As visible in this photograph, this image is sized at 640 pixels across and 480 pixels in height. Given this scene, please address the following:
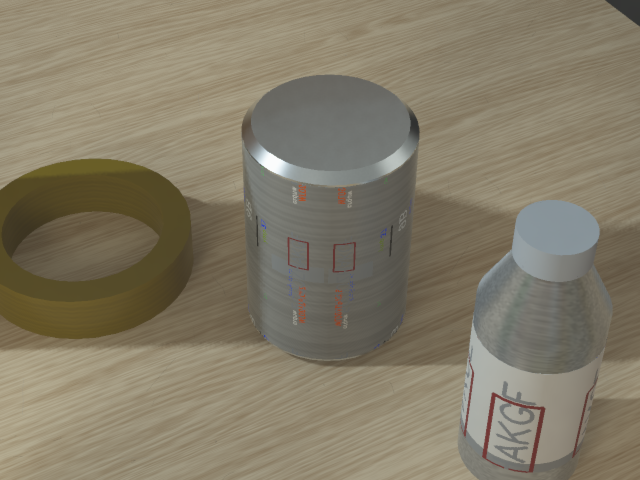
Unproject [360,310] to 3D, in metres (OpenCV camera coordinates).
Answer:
(0.018, 0.031, 0.562)

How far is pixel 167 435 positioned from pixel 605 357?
0.20m

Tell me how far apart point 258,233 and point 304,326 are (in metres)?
0.05

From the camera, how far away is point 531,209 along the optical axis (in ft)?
1.55

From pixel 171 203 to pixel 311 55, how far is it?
0.18 metres

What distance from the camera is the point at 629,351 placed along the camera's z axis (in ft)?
1.94

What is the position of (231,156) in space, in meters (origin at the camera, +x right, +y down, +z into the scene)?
(-0.047, -0.045, 0.693)

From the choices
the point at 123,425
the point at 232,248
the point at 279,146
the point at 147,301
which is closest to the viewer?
the point at 279,146

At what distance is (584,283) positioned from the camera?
1.543ft

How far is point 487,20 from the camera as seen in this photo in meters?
0.80

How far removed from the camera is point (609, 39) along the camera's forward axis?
781 mm

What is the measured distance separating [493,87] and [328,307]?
9.43 inches

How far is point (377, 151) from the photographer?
521 millimetres

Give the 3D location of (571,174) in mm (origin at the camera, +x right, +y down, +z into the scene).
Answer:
(133, -35, 685)

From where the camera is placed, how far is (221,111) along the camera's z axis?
72.3cm

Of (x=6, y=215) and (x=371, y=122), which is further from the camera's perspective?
(x=6, y=215)

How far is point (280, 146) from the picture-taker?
522 millimetres

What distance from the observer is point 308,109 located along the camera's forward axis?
54.1cm

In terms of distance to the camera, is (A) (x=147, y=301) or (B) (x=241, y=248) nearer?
(A) (x=147, y=301)

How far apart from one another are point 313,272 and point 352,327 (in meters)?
0.04

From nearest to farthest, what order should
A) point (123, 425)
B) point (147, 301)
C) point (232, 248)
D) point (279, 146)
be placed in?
point (279, 146) < point (123, 425) < point (147, 301) < point (232, 248)

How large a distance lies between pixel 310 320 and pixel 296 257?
36 mm

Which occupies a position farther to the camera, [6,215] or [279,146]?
[6,215]
